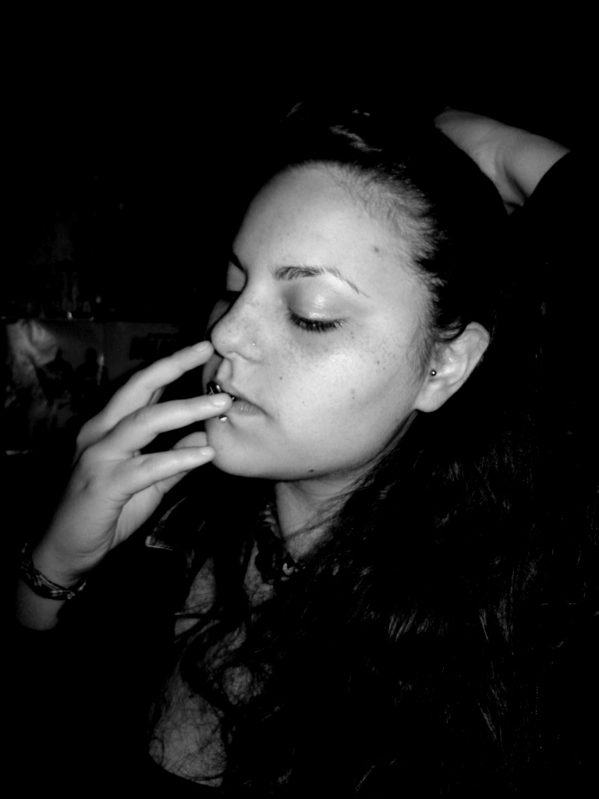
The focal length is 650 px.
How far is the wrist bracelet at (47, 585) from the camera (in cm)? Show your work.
Edge pixels: (20, 552), (82, 591)
Real span ≈ 4.8 cm
Span in pixels = √((82 − 20)² + (591 − 552)²) = 73 px
Distance from the camera = focal length × real span ÷ span in pixels = 650 × 4.8 ÷ 73 = 42.7 cm
